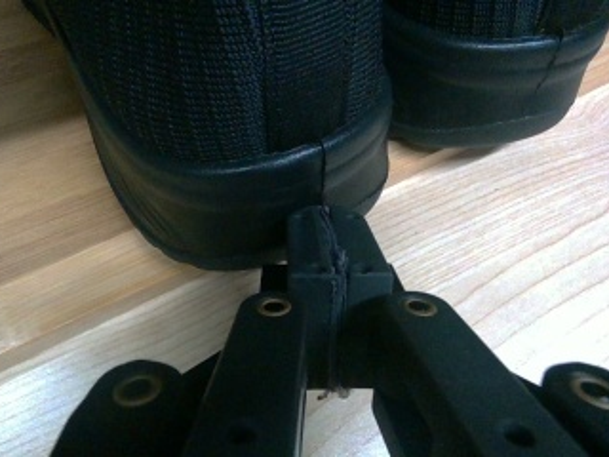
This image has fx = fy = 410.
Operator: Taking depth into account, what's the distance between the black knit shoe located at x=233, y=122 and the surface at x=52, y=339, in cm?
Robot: 8.5 cm.
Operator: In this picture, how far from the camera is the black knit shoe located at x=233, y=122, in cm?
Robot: 8.2 cm.
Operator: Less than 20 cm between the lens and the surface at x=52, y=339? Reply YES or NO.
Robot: YES.
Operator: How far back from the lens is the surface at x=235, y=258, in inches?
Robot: 3.6 in.
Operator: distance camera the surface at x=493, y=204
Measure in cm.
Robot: 15.6 cm.
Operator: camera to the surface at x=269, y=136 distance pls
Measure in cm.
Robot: 8.6 cm.
